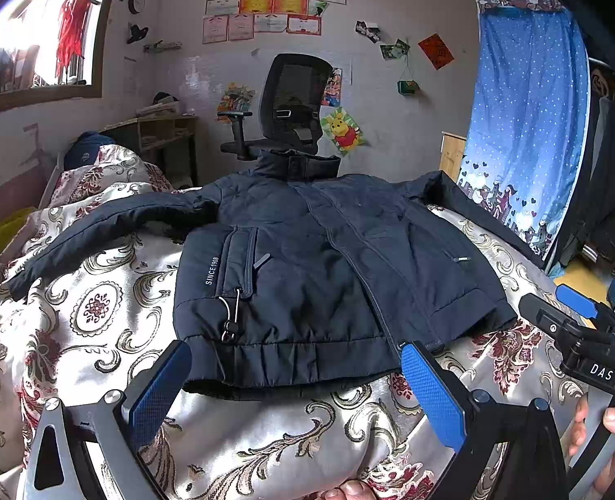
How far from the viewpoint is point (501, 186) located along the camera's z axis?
2.857 feet

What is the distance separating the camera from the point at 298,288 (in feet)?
0.85

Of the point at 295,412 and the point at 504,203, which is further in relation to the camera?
the point at 504,203

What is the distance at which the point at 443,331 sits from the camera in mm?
241

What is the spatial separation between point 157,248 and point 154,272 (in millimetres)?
51

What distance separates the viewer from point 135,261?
299 mm

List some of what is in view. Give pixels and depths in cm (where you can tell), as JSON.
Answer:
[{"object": "black office chair", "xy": [292, 104], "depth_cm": 114.7}, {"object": "blue curtain", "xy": [526, 121]}, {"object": "dark navy padded jacket", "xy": [301, 268], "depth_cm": 28.6}, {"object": "bed", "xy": [75, 313]}]

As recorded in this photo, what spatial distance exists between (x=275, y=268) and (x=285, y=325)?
3.13 inches

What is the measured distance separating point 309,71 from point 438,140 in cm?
170.0

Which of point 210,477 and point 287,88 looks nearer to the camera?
point 210,477

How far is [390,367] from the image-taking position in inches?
8.90

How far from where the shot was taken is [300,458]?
0.14 metres

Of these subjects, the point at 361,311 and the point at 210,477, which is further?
the point at 361,311

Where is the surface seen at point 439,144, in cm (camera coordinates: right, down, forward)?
(134.2, -108.8, 215.8)

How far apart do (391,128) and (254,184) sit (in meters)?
1.93

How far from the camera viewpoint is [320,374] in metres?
0.20

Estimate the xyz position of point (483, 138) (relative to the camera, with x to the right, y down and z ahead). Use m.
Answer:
(0.847, -0.553, 0.911)

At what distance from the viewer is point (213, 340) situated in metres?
0.19
